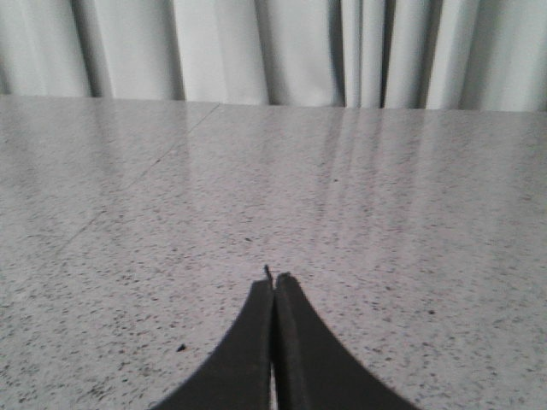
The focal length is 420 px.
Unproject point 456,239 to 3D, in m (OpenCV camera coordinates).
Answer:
(0.124, 0.030, 0.289)

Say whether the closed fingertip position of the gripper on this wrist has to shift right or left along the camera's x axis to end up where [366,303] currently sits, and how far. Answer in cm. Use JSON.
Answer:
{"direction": "right", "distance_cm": 4.9}

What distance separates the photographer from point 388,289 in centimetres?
24.3

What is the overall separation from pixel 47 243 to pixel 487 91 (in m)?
0.581

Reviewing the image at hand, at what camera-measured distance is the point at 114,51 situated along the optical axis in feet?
2.049

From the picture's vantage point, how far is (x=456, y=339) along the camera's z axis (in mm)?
209

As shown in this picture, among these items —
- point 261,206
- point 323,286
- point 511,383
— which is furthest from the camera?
point 261,206

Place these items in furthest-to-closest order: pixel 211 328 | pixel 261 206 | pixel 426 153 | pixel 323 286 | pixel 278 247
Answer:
1. pixel 426 153
2. pixel 261 206
3. pixel 278 247
4. pixel 323 286
5. pixel 211 328

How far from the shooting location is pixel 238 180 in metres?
0.381

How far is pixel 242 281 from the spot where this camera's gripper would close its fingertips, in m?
0.137

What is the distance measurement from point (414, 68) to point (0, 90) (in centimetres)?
65.8

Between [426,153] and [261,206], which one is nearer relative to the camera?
[261,206]

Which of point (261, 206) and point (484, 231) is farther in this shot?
point (261, 206)

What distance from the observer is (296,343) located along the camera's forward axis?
0.080 metres

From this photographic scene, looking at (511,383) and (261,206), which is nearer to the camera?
(511,383)

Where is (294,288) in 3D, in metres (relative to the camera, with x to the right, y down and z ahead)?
(0.004, 0.023, 0.105)

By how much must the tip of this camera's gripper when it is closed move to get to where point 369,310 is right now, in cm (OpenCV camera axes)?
(5.0, 3.0, 11.1)

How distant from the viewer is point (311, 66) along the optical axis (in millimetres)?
622

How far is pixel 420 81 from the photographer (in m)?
0.603

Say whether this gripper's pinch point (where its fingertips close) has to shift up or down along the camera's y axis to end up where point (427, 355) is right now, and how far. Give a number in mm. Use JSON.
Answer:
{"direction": "down", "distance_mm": 44}

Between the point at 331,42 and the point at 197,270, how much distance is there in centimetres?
44.9

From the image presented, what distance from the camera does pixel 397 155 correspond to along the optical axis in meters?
0.432

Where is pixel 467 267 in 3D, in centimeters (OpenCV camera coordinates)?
(11.9, 4.4, 26.1)

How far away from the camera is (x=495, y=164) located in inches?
16.04

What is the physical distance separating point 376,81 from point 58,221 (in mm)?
453
